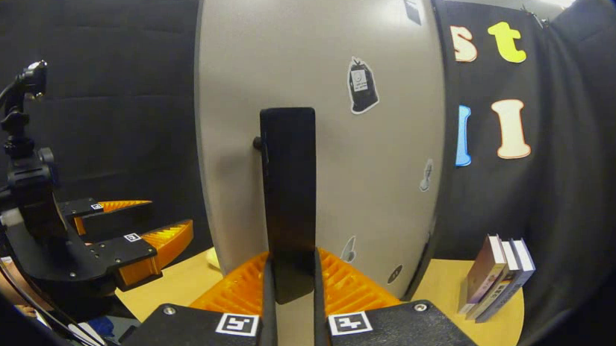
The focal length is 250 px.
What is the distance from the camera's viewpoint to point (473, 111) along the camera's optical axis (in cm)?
73.5

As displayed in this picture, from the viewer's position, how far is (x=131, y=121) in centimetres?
52.9

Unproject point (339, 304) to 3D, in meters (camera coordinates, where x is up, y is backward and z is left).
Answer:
(-0.061, -0.082, -0.013)

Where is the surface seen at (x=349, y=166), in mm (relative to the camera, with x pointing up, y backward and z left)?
(5, -164, -29)

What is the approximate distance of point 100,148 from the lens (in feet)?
1.520

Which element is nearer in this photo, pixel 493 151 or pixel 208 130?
pixel 208 130

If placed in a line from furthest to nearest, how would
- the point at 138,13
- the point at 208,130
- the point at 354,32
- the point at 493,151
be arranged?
the point at 493,151, the point at 138,13, the point at 354,32, the point at 208,130

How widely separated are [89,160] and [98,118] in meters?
0.135

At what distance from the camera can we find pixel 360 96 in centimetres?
15.7

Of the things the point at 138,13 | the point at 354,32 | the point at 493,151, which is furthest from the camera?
the point at 493,151

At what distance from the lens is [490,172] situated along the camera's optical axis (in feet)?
2.321

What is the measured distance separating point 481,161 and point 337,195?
2.775 feet

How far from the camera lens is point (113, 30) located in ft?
1.222

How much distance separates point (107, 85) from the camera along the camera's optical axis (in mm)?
432

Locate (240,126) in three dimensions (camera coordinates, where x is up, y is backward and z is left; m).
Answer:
(0.025, -0.107, 0.032)

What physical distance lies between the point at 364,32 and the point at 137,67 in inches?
26.51

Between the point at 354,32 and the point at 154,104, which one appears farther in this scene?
the point at 154,104

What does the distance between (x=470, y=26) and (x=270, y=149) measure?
1.246 metres

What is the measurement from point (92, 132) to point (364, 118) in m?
0.675

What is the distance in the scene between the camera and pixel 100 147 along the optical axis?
0.463 meters

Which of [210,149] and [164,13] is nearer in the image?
[210,149]

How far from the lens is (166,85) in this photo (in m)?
0.593

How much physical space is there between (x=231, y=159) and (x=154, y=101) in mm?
670
